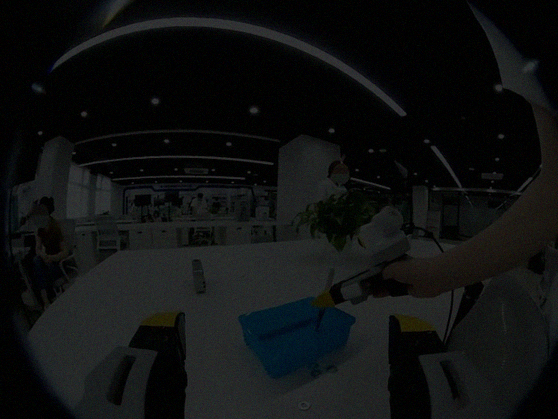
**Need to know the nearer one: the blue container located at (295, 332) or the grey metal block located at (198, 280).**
blue container

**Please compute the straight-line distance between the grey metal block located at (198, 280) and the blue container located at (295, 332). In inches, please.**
12

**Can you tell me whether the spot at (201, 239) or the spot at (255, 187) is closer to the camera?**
spot at (201, 239)

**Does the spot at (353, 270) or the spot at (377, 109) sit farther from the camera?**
spot at (377, 109)

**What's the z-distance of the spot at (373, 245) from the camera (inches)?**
10

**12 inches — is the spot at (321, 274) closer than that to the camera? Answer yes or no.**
No

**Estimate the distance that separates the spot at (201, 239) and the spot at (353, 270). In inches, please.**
194

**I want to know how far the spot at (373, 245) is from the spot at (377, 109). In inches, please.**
118

